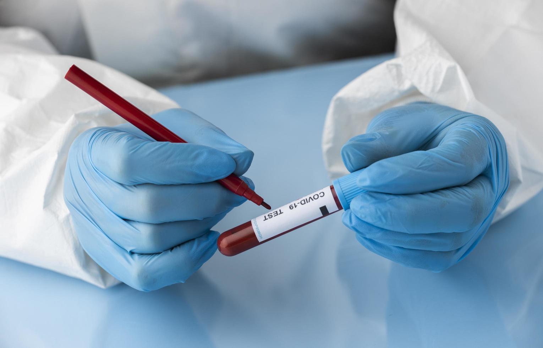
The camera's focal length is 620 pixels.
[request] Please verify whether the lens is less than 70 centimetres from pixel <176, 268>. Write 1 for yes and 0 for no.
[reply] 1
[request] How far is the blue tube cap located at <347, 188> from me, looking through this camera?
[reply] approx. 34 centimetres
[request] How far back from the lens is the blue latex glove located at <152, 197>?
[reply] approx. 34 centimetres
[request] does pixel <186, 227> exceed 80 centimetres in distance from the camera
Write 1 for yes and 0 for no.
[reply] 0
